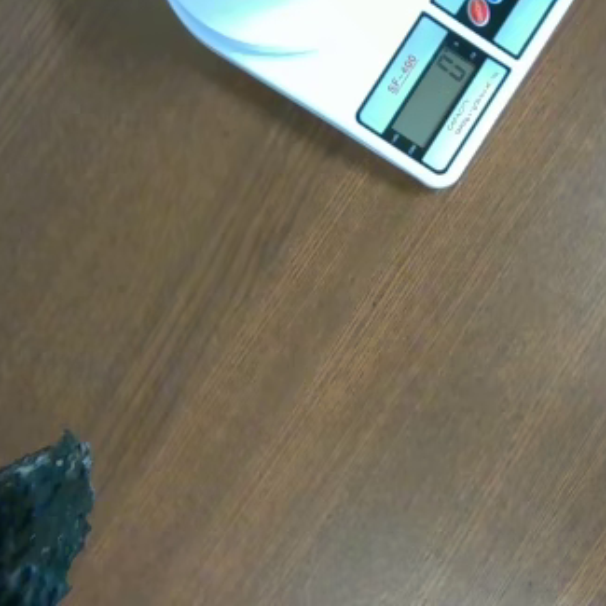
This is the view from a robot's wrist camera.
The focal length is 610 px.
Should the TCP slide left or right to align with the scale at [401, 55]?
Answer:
right
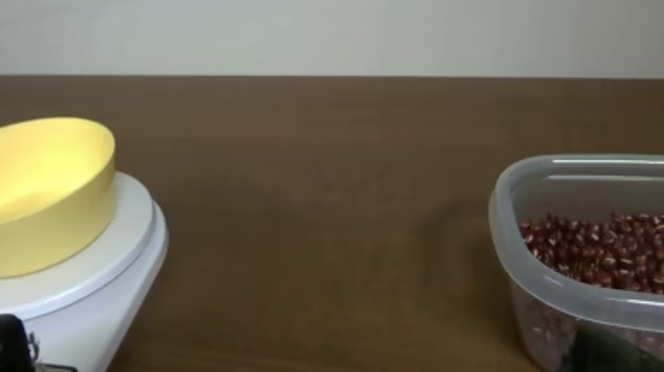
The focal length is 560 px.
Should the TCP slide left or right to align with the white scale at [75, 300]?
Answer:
left
